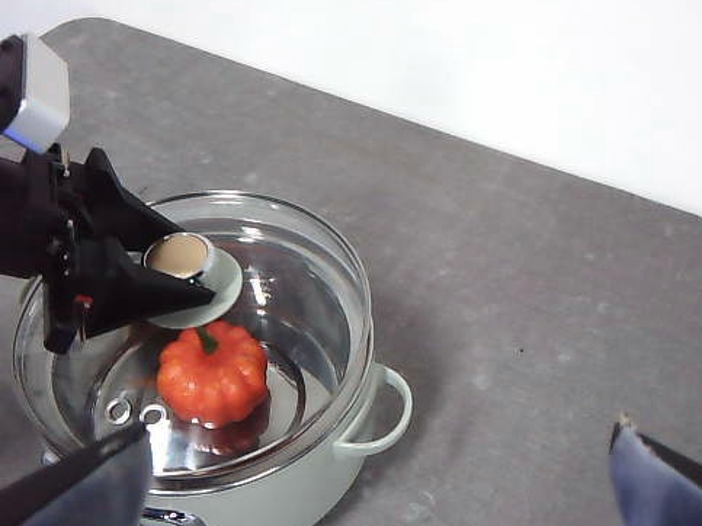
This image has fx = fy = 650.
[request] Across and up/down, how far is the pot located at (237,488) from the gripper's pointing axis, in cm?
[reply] 8.7 to the left, then 16.7 down
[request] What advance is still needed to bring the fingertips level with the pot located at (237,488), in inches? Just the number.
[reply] 8.4
